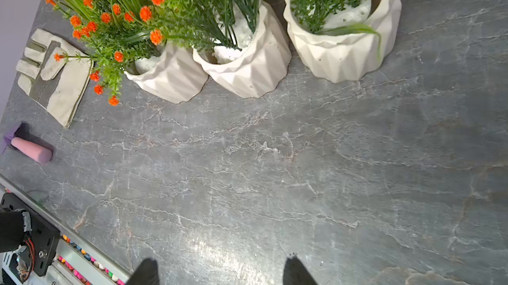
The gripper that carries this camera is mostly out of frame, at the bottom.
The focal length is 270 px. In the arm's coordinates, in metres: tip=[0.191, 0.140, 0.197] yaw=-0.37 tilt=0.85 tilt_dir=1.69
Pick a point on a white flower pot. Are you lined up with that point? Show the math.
White flower pot: at (174, 80)
Where the gripper would land, going straight down: (312, 229)
Offset right in the image ≈ -0.132 m
Offset up in the image ≈ 0.149 m
Image right, in the arm's axes = (cos(yaw), sin(yaw)) = (cos(-0.37), sin(-0.37)) = (0.932, -0.362)
Image up, in the arm's axes = (-sin(yaw), cos(yaw)) = (0.362, 0.932)
Move = offset right × image right + offset up × image up = -0.132 × (0.932, -0.362) + 0.149 × (0.362, 0.932) = (-0.069, 0.187) m
Goal = tip + move = (0.191, 0.140) + (-0.069, 0.187) = (0.122, 0.327) m
Length of the move = √((-0.069)² + 0.187²) = 0.199 m
Lined up (within 0.02 m)? 0.199 ≥ 0.02, so no
